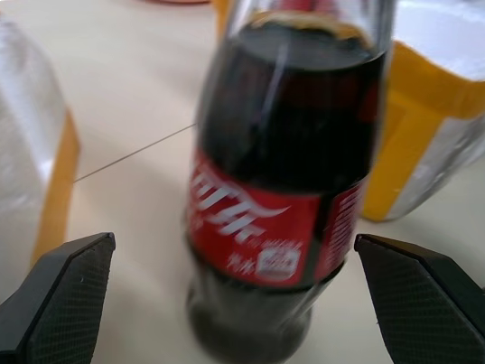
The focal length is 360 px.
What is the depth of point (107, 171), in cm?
25.4
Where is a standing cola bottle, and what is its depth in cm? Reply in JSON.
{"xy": [275, 190], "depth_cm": 8.3}
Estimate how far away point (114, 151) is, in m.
0.268
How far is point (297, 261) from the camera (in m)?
0.097
